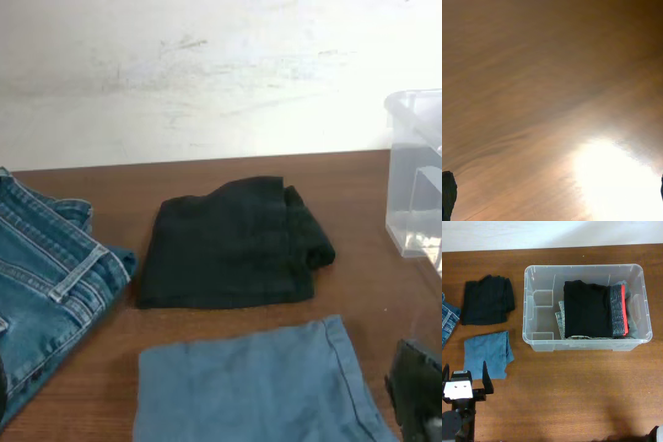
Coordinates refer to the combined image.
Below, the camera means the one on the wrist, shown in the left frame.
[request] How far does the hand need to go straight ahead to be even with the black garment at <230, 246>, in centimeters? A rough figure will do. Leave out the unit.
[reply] 28
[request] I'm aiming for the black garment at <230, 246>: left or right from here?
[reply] right
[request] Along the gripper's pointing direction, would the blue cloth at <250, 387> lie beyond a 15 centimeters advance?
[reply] No.
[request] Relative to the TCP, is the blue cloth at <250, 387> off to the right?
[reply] Yes.
